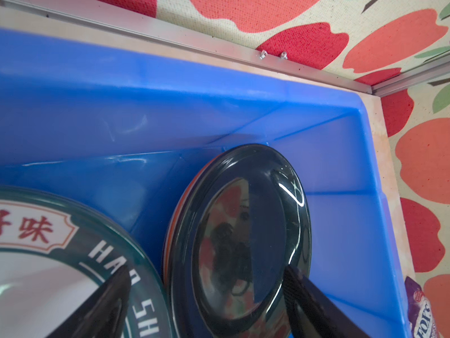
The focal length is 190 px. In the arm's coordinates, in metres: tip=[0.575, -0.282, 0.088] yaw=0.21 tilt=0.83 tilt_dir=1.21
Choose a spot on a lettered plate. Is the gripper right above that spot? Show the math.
Lettered plate: at (32, 250)
Spot straight below the gripper: (189, 264)
Error right in the picture ≈ -0.074 m
Error up in the picture ≈ 0.013 m
Picture right, in the arm's axes = (cos(yaw), sin(yaw)) = (cos(0.21), sin(0.21)) = (0.978, 0.208)
Picture up, in the arm's axes = (-sin(yaw), cos(yaw)) = (-0.208, 0.978)
Move = error right × picture right + error up × picture up = -0.074 × (0.978, 0.208) + 0.013 × (-0.208, 0.978) = (-0.075, -0.003) m
New position = tip + move = (0.575, -0.282) + (-0.075, -0.003) = (0.500, -0.285) m
Length of the move = √((-0.075)² + (-0.003)²) = 0.075 m
Lined up (within 0.02 m)? 0.075 ≥ 0.02, so no
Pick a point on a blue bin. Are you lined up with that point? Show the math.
Blue bin: at (44, 134)
Spot straight below the gripper: (189, 264)
Error right in the picture ≈ -0.071 m
Error up in the picture ≈ 0.058 m
Picture right, in the arm's axes = (cos(yaw), sin(yaw)) = (cos(0.21), sin(0.21)) = (0.978, 0.208)
Picture up, in the arm's axes = (-sin(yaw), cos(yaw)) = (-0.208, 0.978)
Move = error right × picture right + error up × picture up = -0.071 × (0.978, 0.208) + 0.058 × (-0.208, 0.978) = (-0.082, 0.042) m
New position = tip + move = (0.575, -0.282) + (-0.082, 0.042) = (0.493, -0.240) m
Length of the move = √((-0.082)² + 0.042²) = 0.092 m
Lined up (within 0.02 m)? 0.092 ≥ 0.02, so no
